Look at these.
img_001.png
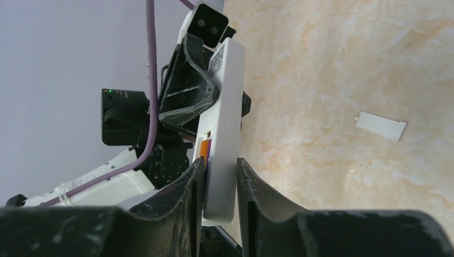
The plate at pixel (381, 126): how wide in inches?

Roughly 1.0 inches.

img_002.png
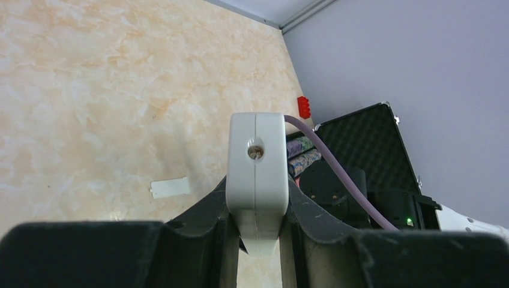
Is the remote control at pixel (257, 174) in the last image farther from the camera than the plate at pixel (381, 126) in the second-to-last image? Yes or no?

No.

